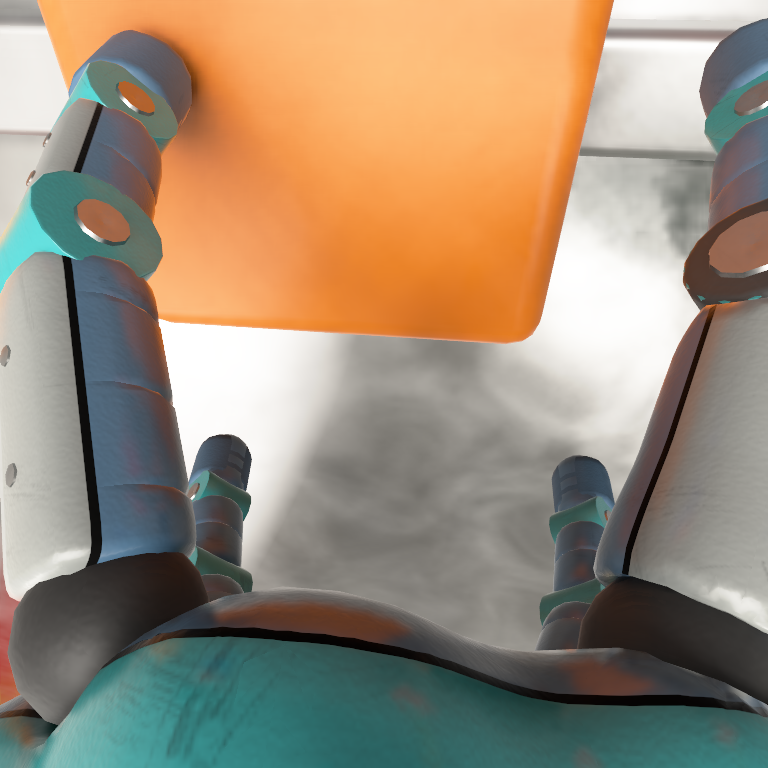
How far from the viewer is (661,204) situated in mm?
172

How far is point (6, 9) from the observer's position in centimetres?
14.9

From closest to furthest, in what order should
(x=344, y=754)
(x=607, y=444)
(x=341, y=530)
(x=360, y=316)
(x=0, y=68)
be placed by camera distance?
1. (x=344, y=754)
2. (x=360, y=316)
3. (x=0, y=68)
4. (x=607, y=444)
5. (x=341, y=530)

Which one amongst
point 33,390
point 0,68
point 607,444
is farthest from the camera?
point 607,444

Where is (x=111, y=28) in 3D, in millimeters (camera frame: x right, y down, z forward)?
(-47, -61, 94)

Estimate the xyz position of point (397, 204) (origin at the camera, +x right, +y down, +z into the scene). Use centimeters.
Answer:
(0.3, -3.6, 10.9)

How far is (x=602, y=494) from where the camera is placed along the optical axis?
143 mm

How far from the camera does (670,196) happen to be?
170 millimetres

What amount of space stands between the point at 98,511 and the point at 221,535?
0.085 m

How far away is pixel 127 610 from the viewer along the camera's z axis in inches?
1.73

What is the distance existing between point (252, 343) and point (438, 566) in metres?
0.178

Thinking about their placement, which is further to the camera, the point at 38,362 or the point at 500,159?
the point at 500,159

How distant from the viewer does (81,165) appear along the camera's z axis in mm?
65

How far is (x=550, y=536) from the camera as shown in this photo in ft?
0.952

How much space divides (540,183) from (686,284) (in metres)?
0.049

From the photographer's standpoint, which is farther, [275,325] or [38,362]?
[275,325]

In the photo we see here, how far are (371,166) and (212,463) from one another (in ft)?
0.290

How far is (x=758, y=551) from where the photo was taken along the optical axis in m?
0.043

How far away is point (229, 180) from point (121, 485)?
7.9 centimetres

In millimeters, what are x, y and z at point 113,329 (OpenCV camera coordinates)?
(-27, -6, 55)

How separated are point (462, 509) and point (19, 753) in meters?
0.252

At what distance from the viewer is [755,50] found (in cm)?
7.6

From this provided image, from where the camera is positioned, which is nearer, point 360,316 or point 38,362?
point 38,362
